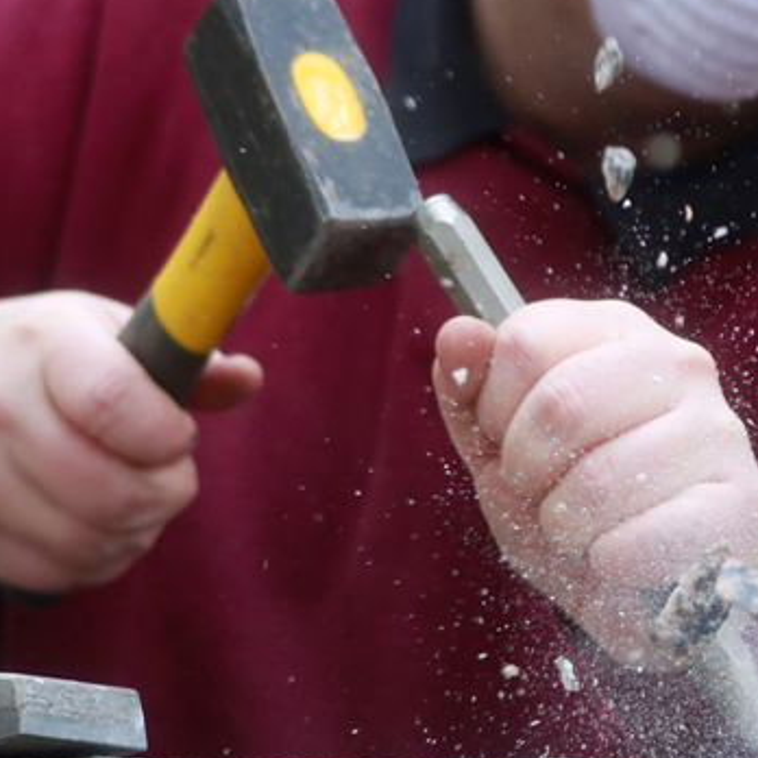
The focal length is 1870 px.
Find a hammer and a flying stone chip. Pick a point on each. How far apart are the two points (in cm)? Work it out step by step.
Hammer: pixel (292, 186), depth ≈ 52.5 cm
Flying stone chip: pixel (693, 608), depth ≈ 47.1 cm
Offset in the image plane ≈ 15.5 cm
Depth offset = 52.5 - 47.1 = 5.4 cm
Distance = sqrt(offset in the image plane^2 + depth offset^2) = sqrt(15.5^2 + 5.4^2) = 16.4 cm
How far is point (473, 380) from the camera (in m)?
0.512
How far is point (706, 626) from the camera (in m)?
0.472
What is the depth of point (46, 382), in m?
0.604
